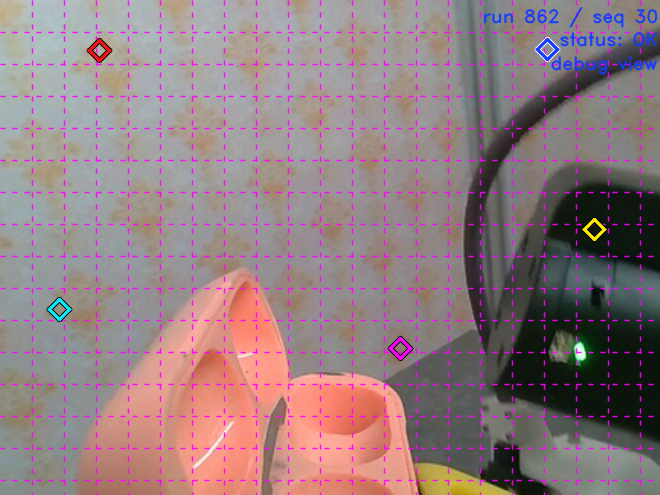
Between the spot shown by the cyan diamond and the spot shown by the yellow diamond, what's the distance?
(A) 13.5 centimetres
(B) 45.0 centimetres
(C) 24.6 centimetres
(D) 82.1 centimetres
(B)
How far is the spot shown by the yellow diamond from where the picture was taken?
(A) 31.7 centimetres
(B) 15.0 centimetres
(B)
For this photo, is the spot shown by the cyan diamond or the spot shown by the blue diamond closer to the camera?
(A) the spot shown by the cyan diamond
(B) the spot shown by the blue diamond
(A)
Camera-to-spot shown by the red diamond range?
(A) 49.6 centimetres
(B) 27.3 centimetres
(A)
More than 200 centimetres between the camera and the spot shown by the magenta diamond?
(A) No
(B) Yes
(A)
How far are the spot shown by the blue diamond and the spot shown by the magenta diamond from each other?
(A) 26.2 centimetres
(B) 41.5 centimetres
(B)
